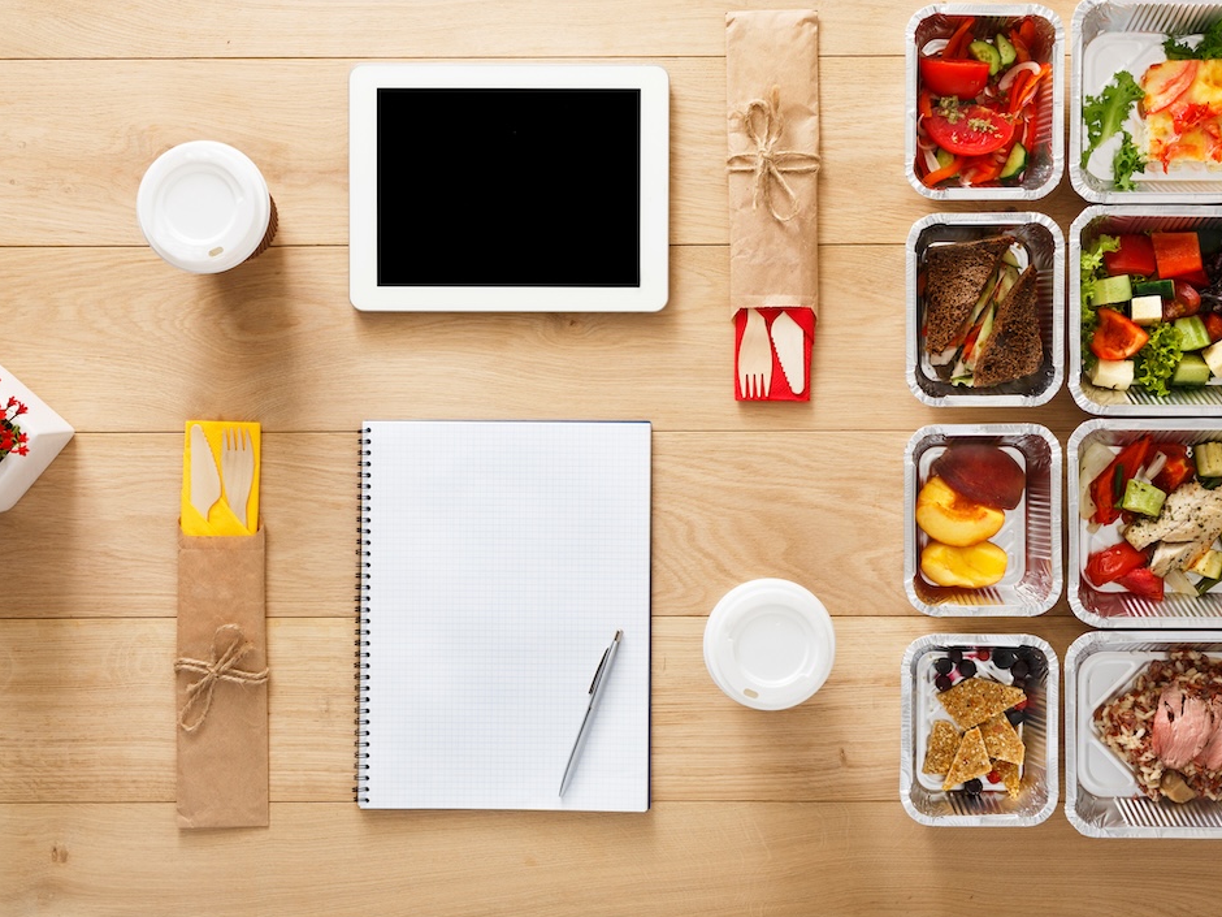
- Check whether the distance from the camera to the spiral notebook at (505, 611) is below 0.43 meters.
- nope
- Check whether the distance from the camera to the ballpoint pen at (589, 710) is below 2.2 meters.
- yep
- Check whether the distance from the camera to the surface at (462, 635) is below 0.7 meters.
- nope
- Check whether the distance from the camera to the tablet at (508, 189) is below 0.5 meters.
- nope
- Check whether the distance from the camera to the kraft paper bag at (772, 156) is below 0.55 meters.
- nope
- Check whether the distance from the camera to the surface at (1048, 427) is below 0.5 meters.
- nope
